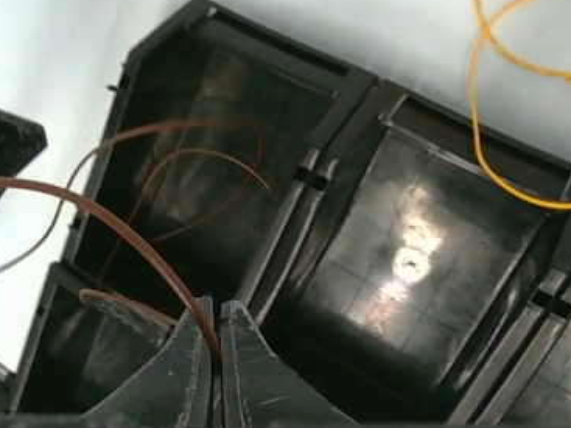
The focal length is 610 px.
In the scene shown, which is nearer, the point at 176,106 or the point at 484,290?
the point at 484,290

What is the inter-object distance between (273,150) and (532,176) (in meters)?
0.152

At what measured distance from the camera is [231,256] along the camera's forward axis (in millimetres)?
407

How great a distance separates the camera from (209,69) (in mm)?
393

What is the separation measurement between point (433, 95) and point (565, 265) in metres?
0.128

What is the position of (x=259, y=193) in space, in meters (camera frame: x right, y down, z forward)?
(-0.018, -0.013, 0.395)

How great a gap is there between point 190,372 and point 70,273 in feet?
0.928

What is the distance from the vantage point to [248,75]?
0.387 meters

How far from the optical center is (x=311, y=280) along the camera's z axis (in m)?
0.389

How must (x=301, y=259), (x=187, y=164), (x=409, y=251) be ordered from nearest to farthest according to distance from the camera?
1. (x=301, y=259)
2. (x=409, y=251)
3. (x=187, y=164)

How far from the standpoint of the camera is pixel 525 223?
347 millimetres

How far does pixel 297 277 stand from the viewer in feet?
1.191

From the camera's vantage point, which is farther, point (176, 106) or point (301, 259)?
point (176, 106)

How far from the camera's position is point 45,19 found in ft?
1.418

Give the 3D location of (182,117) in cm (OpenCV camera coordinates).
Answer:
(-6.8, -6.3, 39.6)

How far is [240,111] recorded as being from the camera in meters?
0.392

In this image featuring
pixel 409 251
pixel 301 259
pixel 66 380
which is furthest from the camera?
pixel 66 380

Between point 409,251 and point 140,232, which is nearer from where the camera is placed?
point 409,251

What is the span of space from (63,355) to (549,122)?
0.342 metres

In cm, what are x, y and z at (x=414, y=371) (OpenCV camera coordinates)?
(7.8, 9.6, 37.7)

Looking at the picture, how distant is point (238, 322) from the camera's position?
12.6 centimetres

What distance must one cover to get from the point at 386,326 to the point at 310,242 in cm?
8.7

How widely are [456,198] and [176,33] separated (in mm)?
184
